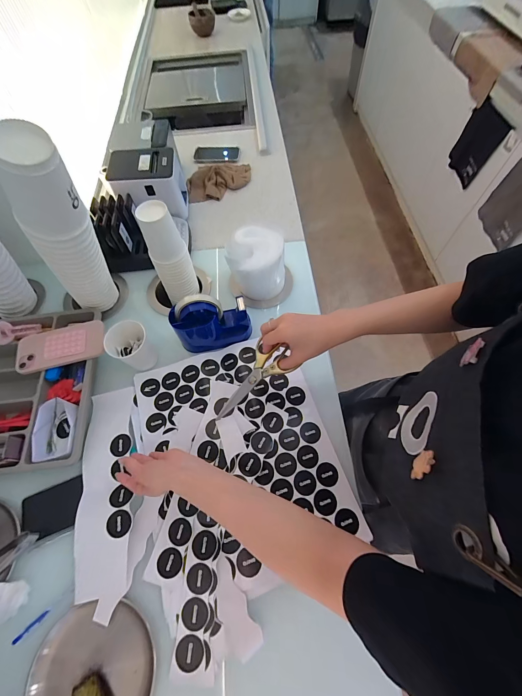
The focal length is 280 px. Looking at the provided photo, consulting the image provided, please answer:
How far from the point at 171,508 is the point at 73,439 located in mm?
208

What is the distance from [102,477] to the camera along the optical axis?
485mm

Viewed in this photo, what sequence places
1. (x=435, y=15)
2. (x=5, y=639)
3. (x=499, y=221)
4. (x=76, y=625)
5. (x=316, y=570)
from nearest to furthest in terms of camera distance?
(x=316, y=570)
(x=76, y=625)
(x=5, y=639)
(x=499, y=221)
(x=435, y=15)

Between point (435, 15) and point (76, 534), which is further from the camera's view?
point (435, 15)

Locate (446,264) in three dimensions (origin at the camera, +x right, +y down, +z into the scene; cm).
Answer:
(91.3, -41.2, 139.9)

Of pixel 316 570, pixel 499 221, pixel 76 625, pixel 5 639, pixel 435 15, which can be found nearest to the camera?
pixel 316 570

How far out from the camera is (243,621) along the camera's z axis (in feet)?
1.319

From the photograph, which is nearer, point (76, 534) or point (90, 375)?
point (76, 534)

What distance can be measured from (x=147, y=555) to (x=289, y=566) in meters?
0.266

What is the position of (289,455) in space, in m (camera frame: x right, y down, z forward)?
(0.050, 0.188, 0.498)

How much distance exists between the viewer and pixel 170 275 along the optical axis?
599 mm

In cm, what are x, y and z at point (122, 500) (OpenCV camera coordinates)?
(-22.6, 25.0, 46.4)

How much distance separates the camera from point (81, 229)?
1.328 ft

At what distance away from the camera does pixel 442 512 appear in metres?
0.228

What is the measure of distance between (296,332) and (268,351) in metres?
0.066

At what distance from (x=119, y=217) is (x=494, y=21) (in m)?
1.651

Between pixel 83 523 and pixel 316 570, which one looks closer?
pixel 316 570

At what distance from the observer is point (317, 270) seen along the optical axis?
1.525 m

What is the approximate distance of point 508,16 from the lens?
3.475ft

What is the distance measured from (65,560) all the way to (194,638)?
23.0 cm

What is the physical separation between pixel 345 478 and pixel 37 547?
50.8 cm

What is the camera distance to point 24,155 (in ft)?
0.979

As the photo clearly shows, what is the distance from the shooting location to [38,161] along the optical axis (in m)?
0.302
